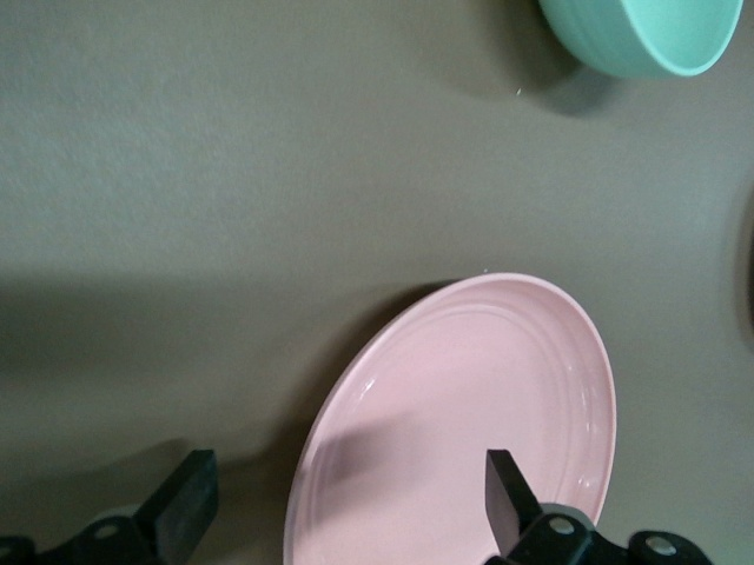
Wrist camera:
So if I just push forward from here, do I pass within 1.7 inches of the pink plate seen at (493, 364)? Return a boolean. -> false
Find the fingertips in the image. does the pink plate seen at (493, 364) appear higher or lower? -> higher
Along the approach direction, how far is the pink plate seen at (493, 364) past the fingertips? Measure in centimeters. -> roughly 6.9 centimeters
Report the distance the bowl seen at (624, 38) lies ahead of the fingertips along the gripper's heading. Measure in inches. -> roughly 1.6 inches
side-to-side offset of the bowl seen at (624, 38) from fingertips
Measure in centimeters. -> right by 11.3 centimeters
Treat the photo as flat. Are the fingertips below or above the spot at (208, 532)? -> above
